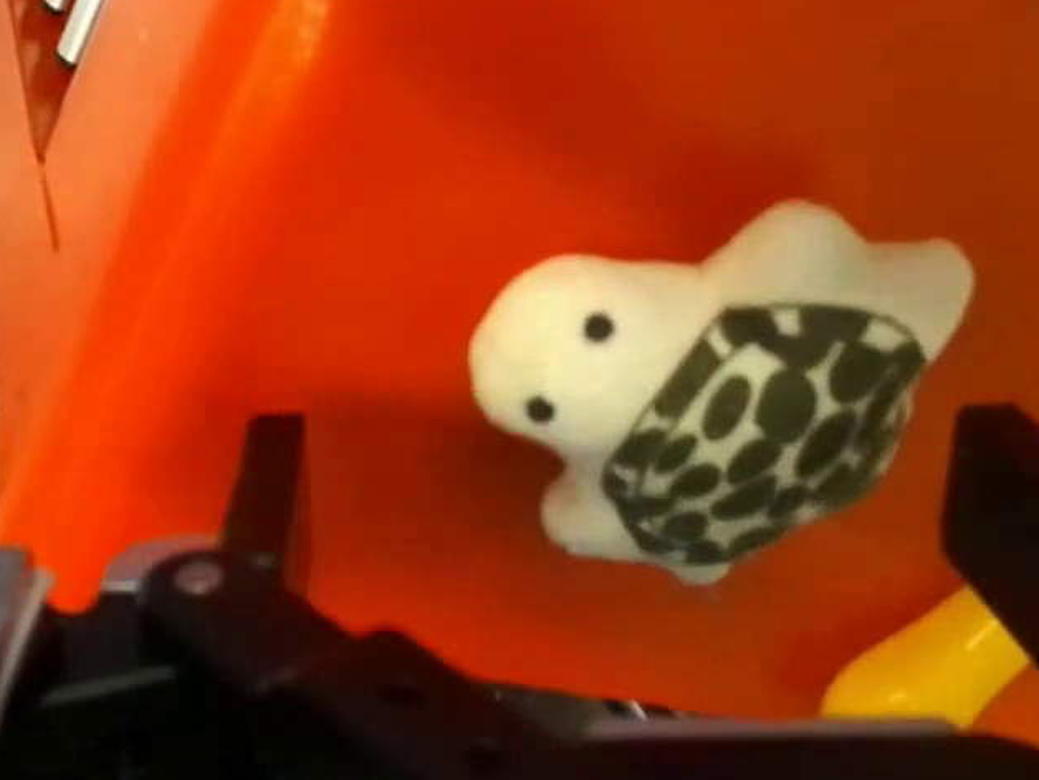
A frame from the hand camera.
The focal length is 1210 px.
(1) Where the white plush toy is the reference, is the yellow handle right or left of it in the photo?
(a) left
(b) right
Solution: (b)
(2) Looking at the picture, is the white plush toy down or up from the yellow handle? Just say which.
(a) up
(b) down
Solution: (a)
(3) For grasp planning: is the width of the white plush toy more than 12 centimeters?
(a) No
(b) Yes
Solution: (a)
